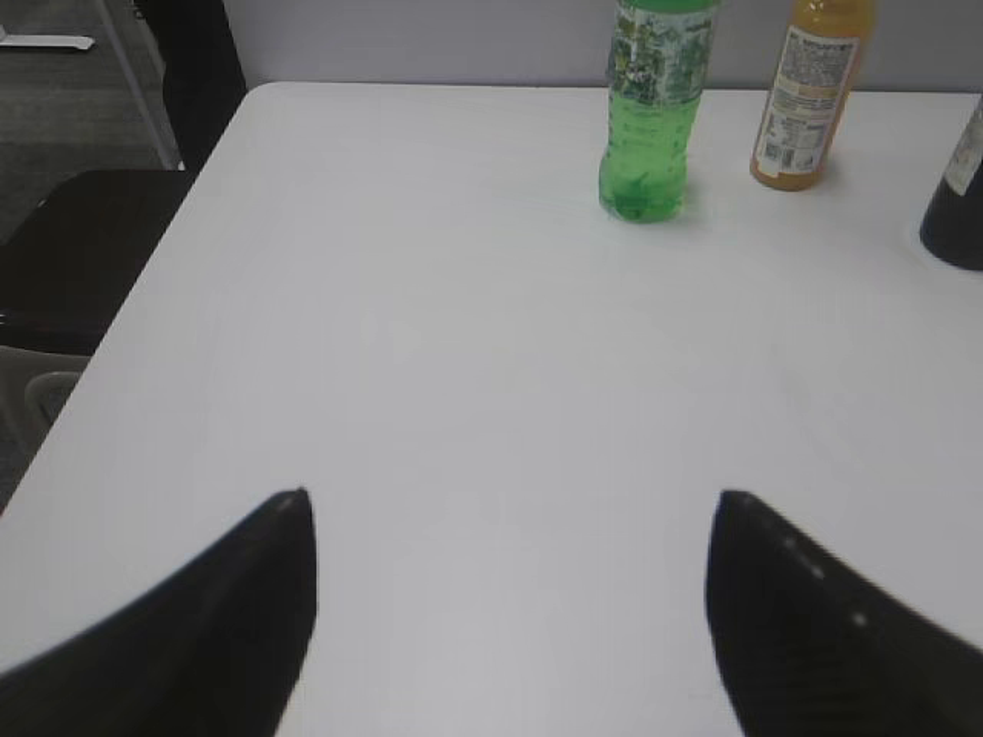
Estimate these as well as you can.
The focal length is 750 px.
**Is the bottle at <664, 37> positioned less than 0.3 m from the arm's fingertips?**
No.

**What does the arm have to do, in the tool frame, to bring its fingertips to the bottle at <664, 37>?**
Right by 0.096 m, up by 0.087 m, forward by 0.393 m.

